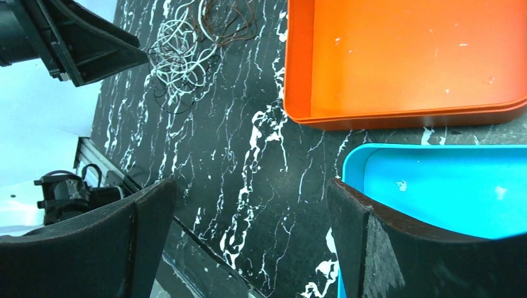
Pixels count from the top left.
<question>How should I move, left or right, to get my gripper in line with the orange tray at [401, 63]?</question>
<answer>Right</answer>
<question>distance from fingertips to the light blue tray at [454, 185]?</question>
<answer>7.0 in</answer>
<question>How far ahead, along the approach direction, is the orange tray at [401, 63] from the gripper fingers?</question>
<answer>5.5 in</answer>
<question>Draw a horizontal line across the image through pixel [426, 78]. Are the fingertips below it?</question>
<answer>Yes</answer>
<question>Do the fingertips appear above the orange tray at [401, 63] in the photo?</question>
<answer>No</answer>
